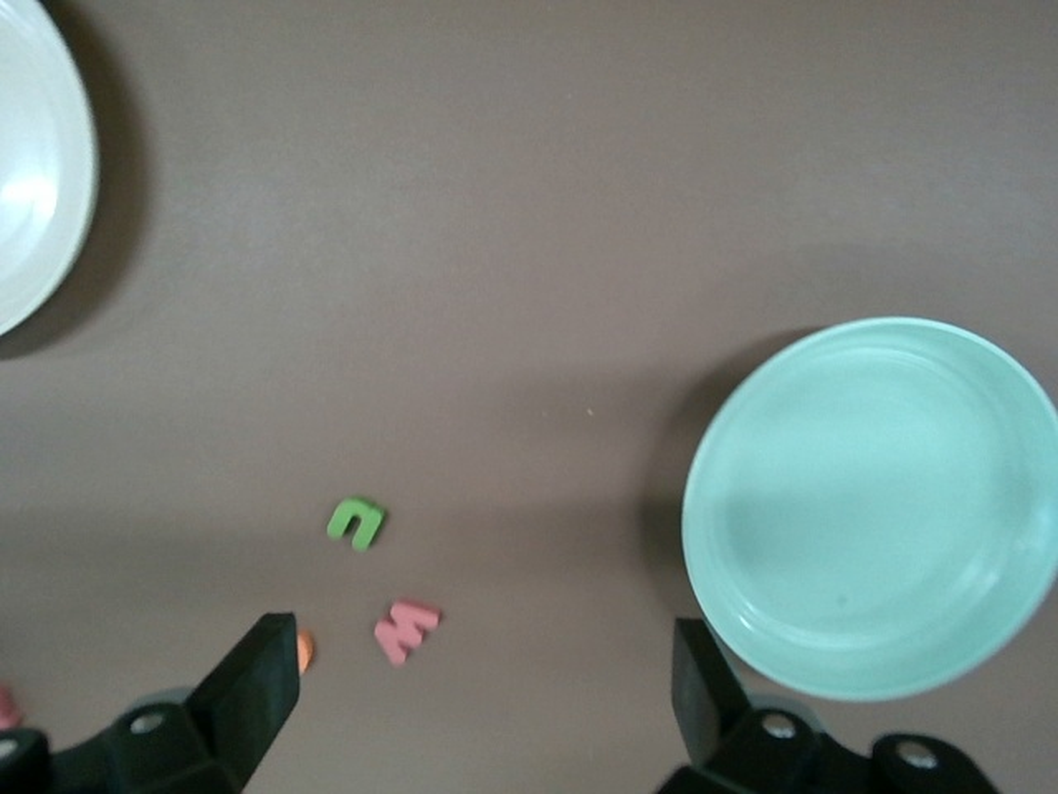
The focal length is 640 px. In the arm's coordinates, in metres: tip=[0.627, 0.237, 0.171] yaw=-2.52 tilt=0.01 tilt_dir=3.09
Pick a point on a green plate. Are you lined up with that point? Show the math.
Green plate: pixel (872, 505)
Spot straight below the gripper: (507, 473)
Error right in the picture ≈ 0.193 m
Error up in the picture ≈ -0.019 m
Picture right, in the arm's axes = (cos(yaw), sin(yaw)) = (cos(-2.52), sin(-2.52)) = (-0.813, -0.582)
Picture up, in the arm's axes = (-sin(yaw), cos(yaw)) = (0.582, -0.813)
Move = error right × picture right + error up × picture up = 0.193 × (-0.813, -0.582) + (-0.019) × (0.582, -0.813) = (-0.168, -0.097) m
New position = tip + move = (0.627, 0.237) + (-0.168, -0.097) = (0.459, 0.140) m
Length of the move = √((-0.168)² + (-0.097)²) = 0.194 m
Lined up (within 0.02 m)? 0.194 ≥ 0.02, so no
